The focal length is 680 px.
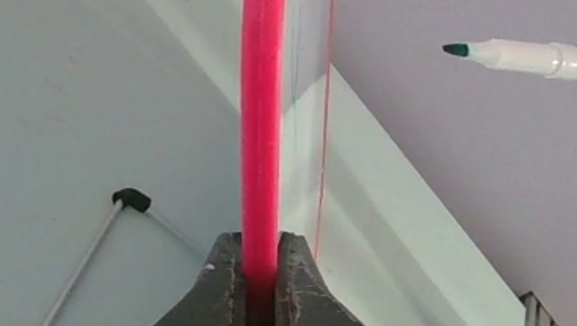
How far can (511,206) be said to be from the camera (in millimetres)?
906

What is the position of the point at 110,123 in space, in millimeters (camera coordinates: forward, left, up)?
(456, 121, 27)

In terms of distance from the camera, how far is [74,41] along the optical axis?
48.5 centimetres

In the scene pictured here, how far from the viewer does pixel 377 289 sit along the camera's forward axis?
0.598 meters

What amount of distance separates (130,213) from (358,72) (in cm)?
57.1

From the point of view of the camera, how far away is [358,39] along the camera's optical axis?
3.016ft

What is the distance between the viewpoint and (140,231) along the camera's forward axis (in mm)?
412

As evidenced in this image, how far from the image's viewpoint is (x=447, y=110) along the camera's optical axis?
2.962 ft

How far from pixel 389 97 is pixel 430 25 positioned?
110mm

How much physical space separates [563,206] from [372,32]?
1.111ft

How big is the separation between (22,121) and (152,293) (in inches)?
5.00

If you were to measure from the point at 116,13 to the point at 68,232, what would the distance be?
250mm

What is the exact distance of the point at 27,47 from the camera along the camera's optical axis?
43.8cm

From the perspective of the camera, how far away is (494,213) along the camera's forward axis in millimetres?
916

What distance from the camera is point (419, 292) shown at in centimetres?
65.9

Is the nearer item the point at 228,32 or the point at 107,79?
the point at 107,79

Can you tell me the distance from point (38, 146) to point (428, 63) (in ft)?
2.024

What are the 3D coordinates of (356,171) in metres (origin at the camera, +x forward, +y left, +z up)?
(0.730, -0.073, -0.009)

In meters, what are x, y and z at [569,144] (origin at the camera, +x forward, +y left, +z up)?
(0.862, -0.356, 0.023)
